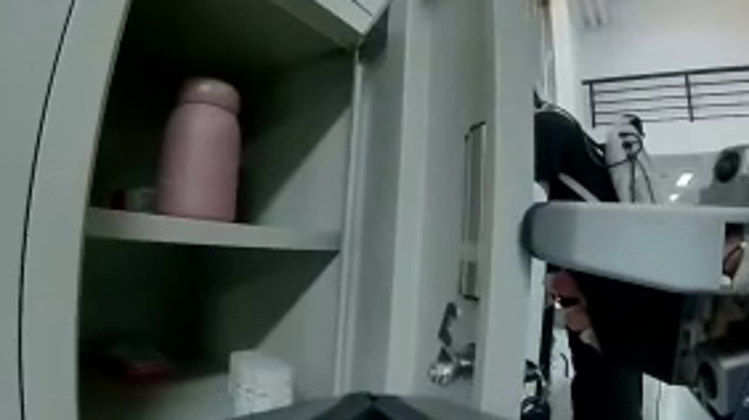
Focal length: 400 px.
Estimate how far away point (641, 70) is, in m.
5.37
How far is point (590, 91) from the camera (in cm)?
595.1
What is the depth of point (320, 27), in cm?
39.0
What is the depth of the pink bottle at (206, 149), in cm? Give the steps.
Physical size: about 7.2 cm
Endpoints: (163, 144), (240, 153)
Size in pixels = sqrt((240 - 163)^2 + (153 - 144)^2) = 78 px
Distance = focal length * physical size / size in pixels = 400 * 7.2 / 78 = 36.9 cm
